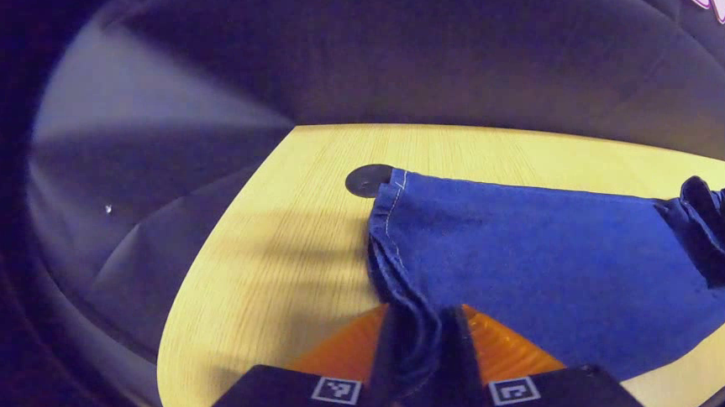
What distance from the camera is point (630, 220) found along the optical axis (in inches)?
5.96

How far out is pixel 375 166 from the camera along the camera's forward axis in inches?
10.70

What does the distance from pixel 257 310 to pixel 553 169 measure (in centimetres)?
32.3

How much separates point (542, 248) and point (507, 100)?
231mm

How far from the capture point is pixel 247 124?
1.101ft

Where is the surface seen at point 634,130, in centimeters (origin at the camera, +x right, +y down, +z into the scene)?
(43.3, -13.8, 25.2)

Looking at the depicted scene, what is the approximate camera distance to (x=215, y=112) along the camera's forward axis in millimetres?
304

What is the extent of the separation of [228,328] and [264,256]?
0.224 feet

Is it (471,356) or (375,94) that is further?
(375,94)

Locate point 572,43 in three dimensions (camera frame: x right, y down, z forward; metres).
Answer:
(0.218, -0.207, 0.177)

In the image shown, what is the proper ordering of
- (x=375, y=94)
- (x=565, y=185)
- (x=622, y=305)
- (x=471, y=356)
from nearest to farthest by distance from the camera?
(x=471, y=356) < (x=622, y=305) < (x=565, y=185) < (x=375, y=94)

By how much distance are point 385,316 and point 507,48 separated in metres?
0.303

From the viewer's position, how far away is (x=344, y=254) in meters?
0.187

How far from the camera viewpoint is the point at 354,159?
0.289m

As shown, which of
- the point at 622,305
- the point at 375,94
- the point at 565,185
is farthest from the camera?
the point at 375,94

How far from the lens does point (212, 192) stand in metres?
0.366

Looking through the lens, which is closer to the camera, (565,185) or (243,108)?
(565,185)

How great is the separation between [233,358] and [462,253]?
171 mm

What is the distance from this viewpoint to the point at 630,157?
24.9 centimetres

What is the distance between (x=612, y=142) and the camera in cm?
28.5

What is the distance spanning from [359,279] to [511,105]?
11.69 inches

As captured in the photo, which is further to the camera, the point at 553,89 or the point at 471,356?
the point at 553,89

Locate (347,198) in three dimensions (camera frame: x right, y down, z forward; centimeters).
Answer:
(-1.4, -0.5, 24.0)
